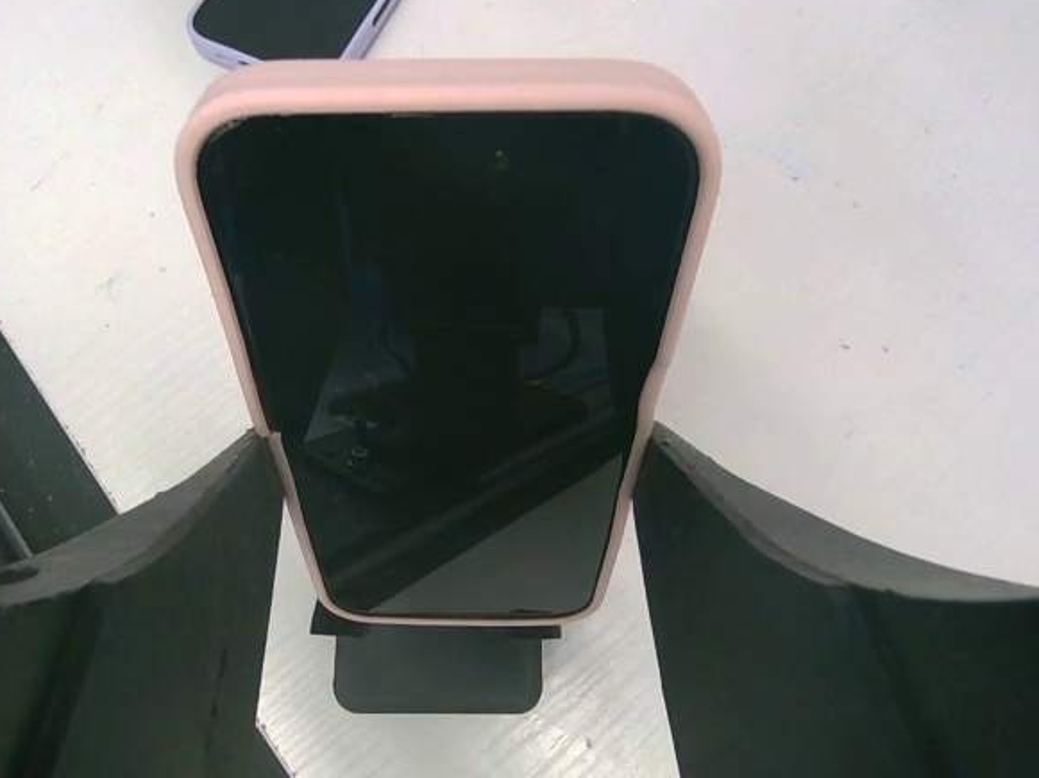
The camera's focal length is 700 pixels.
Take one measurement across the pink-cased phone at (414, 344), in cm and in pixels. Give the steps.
Actual size ≈ 7.4 cm
Opposite edges: (229, 344), (675, 344)
Apparent size = 675 - 229 = 446 px
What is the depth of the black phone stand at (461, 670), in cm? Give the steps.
Actual size ≈ 6.8 cm
Opposite edges: (335, 659), (540, 677)
Apparent size = sqrt((540 - 335)^2 + (677 - 659)^2) = 206 px
Distance = focal length * actual size / apparent size = 700 * 6.8 / 206 = 23.1 cm
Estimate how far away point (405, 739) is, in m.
0.230
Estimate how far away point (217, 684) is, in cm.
10.1
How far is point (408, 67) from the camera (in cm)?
9.3
